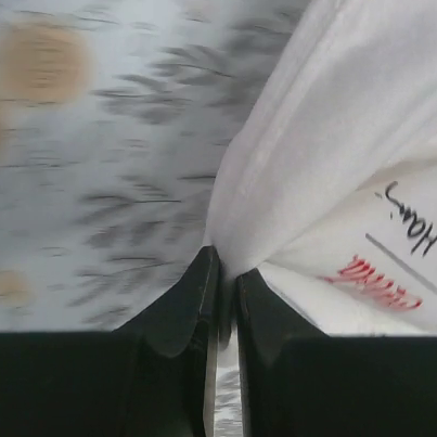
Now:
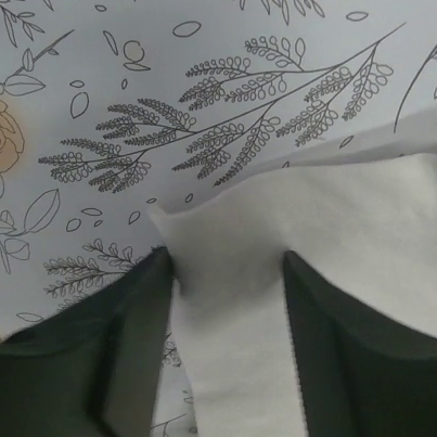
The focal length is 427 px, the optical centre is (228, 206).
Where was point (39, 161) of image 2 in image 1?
[98, 93]
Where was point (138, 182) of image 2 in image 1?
[181, 117]
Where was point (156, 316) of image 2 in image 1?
on the gripper
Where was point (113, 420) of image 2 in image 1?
on the gripper
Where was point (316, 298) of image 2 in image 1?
on the gripper
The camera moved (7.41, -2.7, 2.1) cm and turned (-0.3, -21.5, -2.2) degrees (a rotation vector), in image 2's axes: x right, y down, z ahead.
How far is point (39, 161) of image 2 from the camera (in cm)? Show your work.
Same point in image 1: (98, 93)
Lens distortion: small
With the camera's turn undone = (98, 93) rotated by (0.3, 21.5, 2.2) degrees = (266, 93)
Parallax in x = 266 - 39 = 227 px
Pixels from centre = 266 - 228 = 38 px
Depth = (focal length · move right - pixels from centre · move ahead) / parallax = (427 · 7.41 - 38 · 2.1) / 227 = (3164.07 - 79.8) / 227 = 3084.27 / 227 = 13.6 cm
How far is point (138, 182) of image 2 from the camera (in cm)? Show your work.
Same point in image 1: (181, 117)
Lens distortion: small
With the camera's turn undone = (181, 117) rotated by (0.3, 21.5, 2.2) degrees = (348, 113)
Parallax in x = 348 - 138 = 210 px
Pixels from centre = 348 - 228 = 120 px
Depth = (focal length · move right - pixels from centre · move ahead) / parallax = (427 · 7.41 - 120 · 2.1) / 210 = (3164.07 - 252) / 210 = 2912.07 / 210 = 13.9 cm
